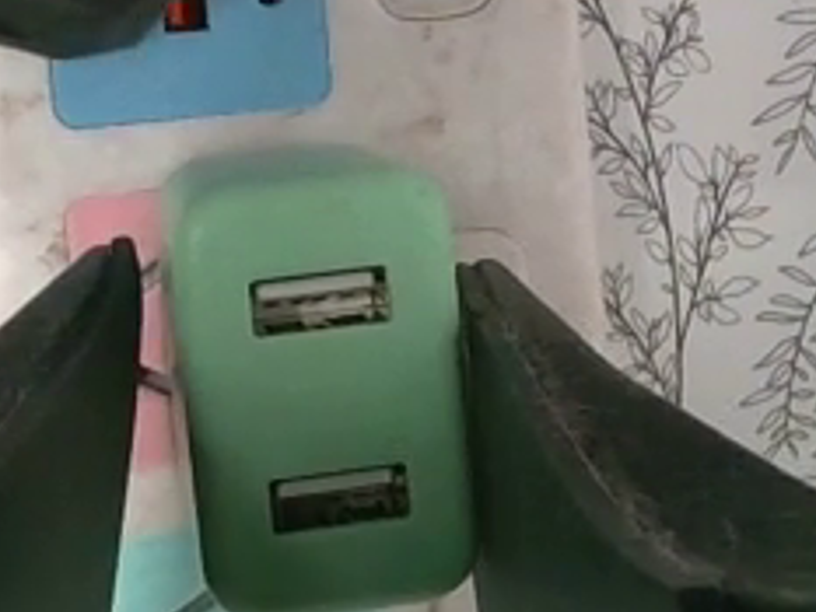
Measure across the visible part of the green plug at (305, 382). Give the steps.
Actual size ≈ 2.5 cm
Edge pixels: (181, 395), (460, 368)
Size in pixels = √((460 - 181)² + (395 - 368)²) = 280 px
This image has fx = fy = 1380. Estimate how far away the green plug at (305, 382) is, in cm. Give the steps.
Depth = focal length · actual size / size in pixels = 1380 · 2.5 / 280 = 12.3 cm
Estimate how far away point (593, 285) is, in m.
0.174
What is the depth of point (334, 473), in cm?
12.2
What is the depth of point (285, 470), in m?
0.122
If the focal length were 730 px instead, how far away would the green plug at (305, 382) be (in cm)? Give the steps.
Depth = focal length · actual size / size in pixels = 730 · 2.5 / 280 = 6.5 cm
